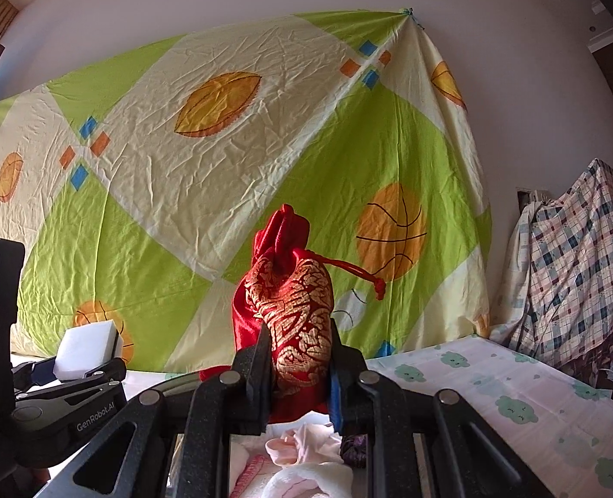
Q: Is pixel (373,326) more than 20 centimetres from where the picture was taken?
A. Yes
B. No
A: A. Yes
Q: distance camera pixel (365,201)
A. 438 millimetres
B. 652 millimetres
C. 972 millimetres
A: A. 438 millimetres
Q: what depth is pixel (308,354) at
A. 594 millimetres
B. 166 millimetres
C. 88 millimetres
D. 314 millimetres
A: C. 88 millimetres
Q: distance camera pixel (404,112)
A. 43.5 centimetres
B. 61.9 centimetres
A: A. 43.5 centimetres
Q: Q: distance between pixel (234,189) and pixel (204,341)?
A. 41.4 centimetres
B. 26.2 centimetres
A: B. 26.2 centimetres
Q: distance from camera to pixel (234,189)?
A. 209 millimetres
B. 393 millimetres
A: B. 393 millimetres
